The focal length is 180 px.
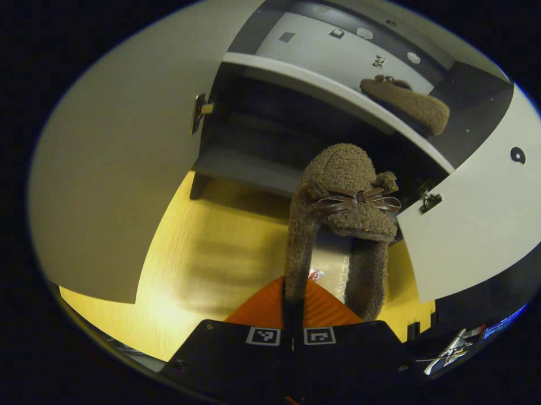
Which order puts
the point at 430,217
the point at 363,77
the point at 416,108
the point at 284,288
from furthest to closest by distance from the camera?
the point at 363,77 → the point at 430,217 → the point at 416,108 → the point at 284,288

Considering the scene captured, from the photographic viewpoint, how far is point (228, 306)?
0.857ft

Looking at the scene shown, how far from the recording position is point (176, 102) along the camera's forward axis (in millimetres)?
120

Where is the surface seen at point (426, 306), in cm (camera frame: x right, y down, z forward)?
(52.3, 41.8, 33.7)

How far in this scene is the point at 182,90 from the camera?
116 millimetres

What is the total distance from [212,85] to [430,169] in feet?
1.475

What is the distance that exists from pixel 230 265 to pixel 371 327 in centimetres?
29.5

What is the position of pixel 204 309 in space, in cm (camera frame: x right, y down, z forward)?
(-12.2, 20.6, 24.5)

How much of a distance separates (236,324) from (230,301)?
0.819ft

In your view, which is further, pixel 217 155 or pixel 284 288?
pixel 217 155

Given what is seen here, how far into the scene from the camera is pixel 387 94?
21.2 cm

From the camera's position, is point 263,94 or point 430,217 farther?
point 263,94

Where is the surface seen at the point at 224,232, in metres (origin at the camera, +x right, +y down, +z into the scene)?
(-0.096, 0.068, 0.354)

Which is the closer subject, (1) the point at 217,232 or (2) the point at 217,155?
(2) the point at 217,155

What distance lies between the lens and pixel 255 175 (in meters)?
0.306

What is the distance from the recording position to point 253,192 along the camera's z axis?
437 millimetres

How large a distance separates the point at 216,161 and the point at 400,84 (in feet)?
1.247

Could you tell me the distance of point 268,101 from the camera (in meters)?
0.366

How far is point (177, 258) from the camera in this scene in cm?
28.8

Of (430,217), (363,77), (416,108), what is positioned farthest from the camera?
(363,77)

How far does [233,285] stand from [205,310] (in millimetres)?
77

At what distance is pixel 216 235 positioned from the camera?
343 mm

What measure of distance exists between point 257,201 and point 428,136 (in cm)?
38.2
